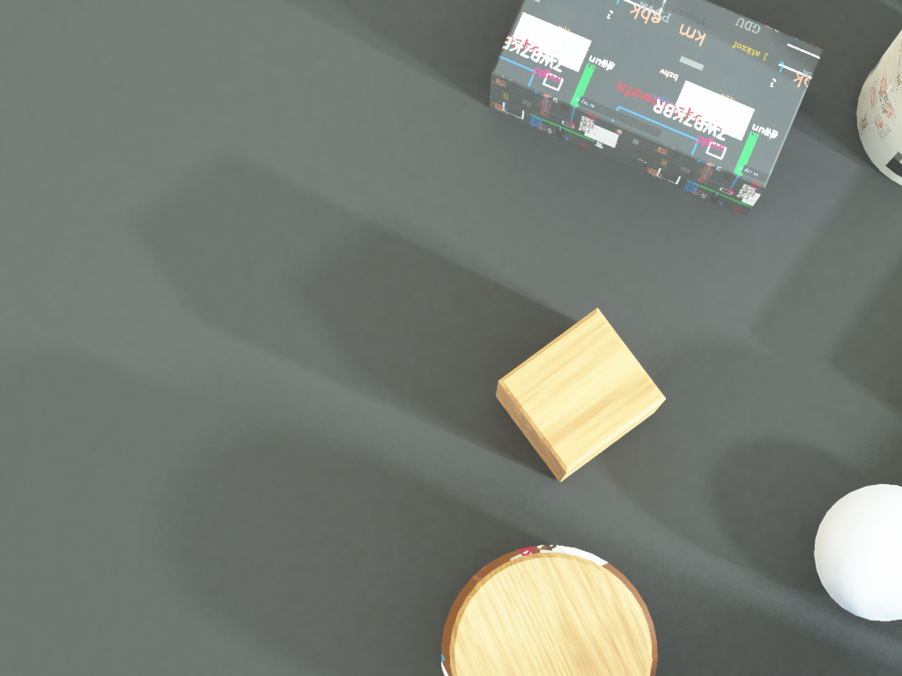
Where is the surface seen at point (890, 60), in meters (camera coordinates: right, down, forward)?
(0.175, -0.111, 1.104)

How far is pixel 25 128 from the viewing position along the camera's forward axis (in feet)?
3.92

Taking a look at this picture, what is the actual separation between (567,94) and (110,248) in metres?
0.21

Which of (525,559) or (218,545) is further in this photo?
(218,545)

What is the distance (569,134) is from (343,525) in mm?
193

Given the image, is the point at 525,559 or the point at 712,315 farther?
the point at 712,315

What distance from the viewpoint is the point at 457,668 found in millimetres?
1076

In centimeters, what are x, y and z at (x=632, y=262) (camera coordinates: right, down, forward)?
(7.8, -3.2, 119.0)

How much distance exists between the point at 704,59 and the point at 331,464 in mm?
234

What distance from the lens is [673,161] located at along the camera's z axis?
3.749ft

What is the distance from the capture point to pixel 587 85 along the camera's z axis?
112.2 centimetres

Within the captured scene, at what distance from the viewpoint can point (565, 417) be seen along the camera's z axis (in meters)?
1.11

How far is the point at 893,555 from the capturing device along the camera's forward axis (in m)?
1.12

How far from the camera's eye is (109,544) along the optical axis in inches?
46.33

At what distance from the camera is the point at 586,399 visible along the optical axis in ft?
3.64

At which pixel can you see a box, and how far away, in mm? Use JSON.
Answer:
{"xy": [659, 88], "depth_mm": 1122}

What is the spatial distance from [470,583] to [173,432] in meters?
0.16
